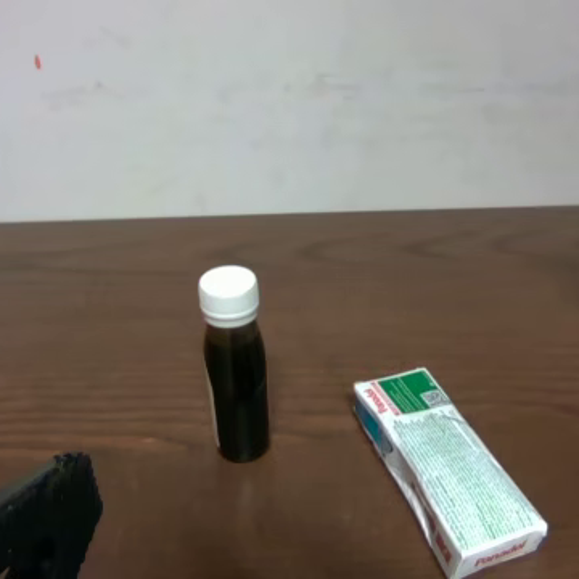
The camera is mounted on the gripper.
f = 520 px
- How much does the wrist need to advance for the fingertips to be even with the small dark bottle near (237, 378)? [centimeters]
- Something like 15.4 cm.
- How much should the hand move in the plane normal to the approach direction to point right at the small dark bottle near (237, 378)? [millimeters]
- You'd move 50 mm left and 89 mm down.
